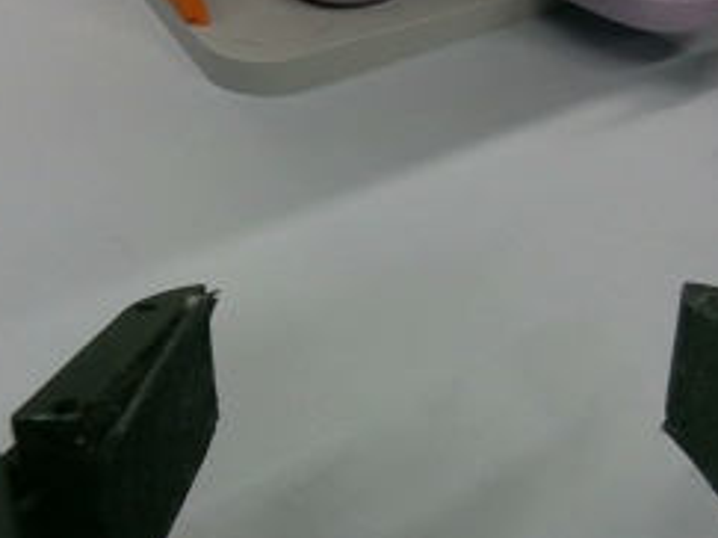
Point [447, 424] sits 132 mm from the camera.
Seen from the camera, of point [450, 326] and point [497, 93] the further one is point [497, 93].
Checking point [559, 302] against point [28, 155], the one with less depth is point [559, 302].
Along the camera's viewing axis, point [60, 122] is 192 mm out.
